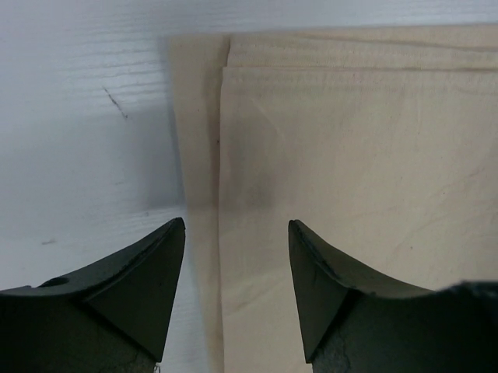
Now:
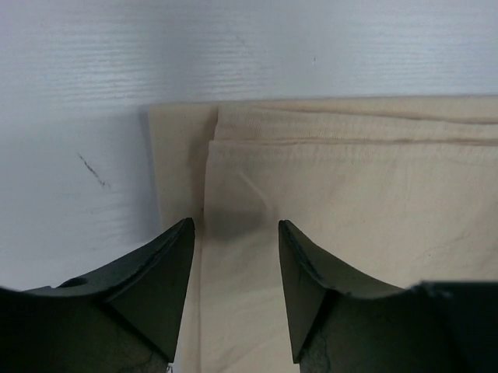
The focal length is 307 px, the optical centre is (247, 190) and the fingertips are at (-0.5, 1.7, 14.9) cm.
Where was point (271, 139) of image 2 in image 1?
[281, 66]
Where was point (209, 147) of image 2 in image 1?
[223, 72]
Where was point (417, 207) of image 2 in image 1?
[428, 140]
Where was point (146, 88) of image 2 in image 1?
[163, 21]
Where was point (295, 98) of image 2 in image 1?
[304, 29]
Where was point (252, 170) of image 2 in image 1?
[264, 97]
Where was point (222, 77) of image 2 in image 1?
[233, 9]
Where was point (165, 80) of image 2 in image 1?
[180, 13]
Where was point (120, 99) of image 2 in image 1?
[140, 31]
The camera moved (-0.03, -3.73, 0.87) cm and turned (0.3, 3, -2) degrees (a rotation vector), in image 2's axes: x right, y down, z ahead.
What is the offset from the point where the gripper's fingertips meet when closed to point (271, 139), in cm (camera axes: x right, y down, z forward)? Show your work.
Same point in image 1: (281, 66)
Lens distortion: small
Without the rotation = (281, 66) rotated by (-0.3, -3, 2) degrees = (269, 69)
Parallax in y = 69 - 139 = -70 px
Pixels from centre = 69 - 190 = -121 px
Depth = (focal length * move down - pixels from centre * move ahead) / parallax = (307 * (-3.73) - (-121) * 0.87) / (-70) = (-1145.11 - (-105.27)) / (-70) = -1039.84 / (-70) = 14.9 cm
Right of the camera = (x - centre x) * depth / focal length = (271 - 247) * 14.9 / 307 = 1.2 cm
Down from the camera = (y - centre y) * depth / focal length = (139 - 190) * 14.9 / 307 = -2.5 cm
From the fingertips = (right, down, depth) - fingertips = (1.2, -2.5, 14.9) - (-0.5, 1.7, 14.9) = (1.7, -4.2, 0.0) cm
Between the fingers? no
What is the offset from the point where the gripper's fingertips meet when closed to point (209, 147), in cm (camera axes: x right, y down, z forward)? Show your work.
Same point in image 1: (223, 72)
Lens distortion: small
Without the rotation = (223, 72) rotated by (-0.3, -3, 2) degrees = (211, 72)
Parallax in y = 72 - 147 = -75 px
Pixels from centre = 72 - 190 = -118 px
Depth = (focal length * move down - pixels from centre * move ahead) / parallax = (307 * (-3.73) - (-118) * 0.87) / (-75) = (-1145.11 - (-102.66)) / (-75) = -1042.45 / (-75) = 13.9 cm
Right of the camera = (x - centre x) * depth / focal length = (209 - 247) * 13.9 / 307 = -1.7 cm
Down from the camera = (y - centre y) * depth / focal length = (147 - 190) * 13.9 / 307 = -1.9 cm
From the fingertips = (right, down, depth) - fingertips = (-1.7, -1.9, 13.9) - (-0.5, 1.7, 14.9) = (-1.2, -3.6, -1.0) cm
Between the fingers? no
